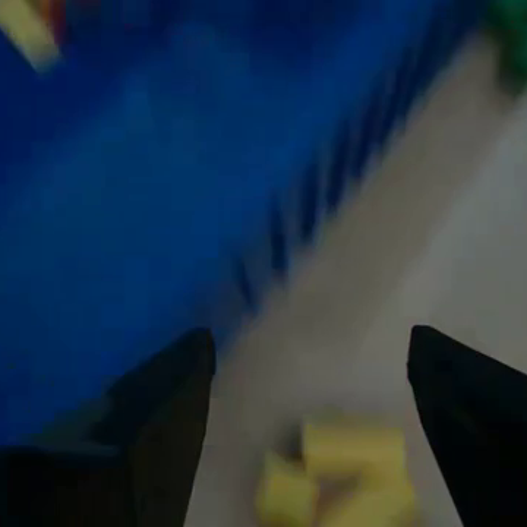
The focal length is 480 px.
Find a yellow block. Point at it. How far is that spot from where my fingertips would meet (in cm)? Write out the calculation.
Where the fingertips would meet: at (312, 349), depth ≈ 11.0 cm
Yellow block: at (286, 499), depth ≈ 26.9 cm
Ahead = object depth − fingertip depth = 26.9 − 11.0 = 15.9 cm
Right of the fingertips ≈ 0.0 cm
Down from the fingertips ≈ 11.4 cm
Distance = √(ahead² + right² + down²) = √(15.9² + 0.0² + 11.4²) = 19.6 cm
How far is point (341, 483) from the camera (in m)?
0.284
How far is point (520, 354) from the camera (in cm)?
31.8
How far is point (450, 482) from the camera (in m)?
0.088
